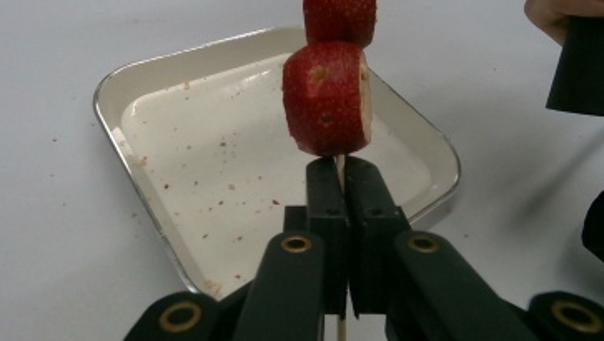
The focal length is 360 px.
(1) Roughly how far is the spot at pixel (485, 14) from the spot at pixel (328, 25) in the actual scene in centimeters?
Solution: 32.8 cm
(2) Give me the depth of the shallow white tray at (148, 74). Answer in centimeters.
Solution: 19.9 cm
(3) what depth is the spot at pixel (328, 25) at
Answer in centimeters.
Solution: 8.2 cm
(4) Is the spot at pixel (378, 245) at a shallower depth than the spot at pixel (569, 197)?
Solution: Yes
